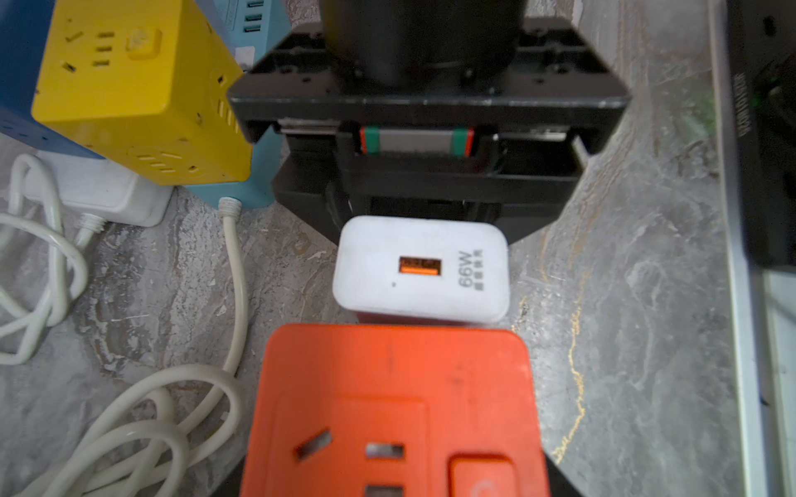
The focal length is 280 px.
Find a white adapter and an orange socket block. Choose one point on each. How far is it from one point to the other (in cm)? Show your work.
White adapter: at (416, 268), depth ≈ 7.5 cm
Orange socket block: at (394, 411), depth ≈ 5.6 cm
Offset in the image plane ≈ 2.7 cm
Depth offset = 7.5 - 5.6 = 1.9 cm
Straight-line distance = √(offset in the image plane² + depth offset²) = √(2.7² + 1.9²) = 3.3 cm
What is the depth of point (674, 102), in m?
0.186
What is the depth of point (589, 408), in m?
0.147
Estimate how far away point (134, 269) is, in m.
0.188
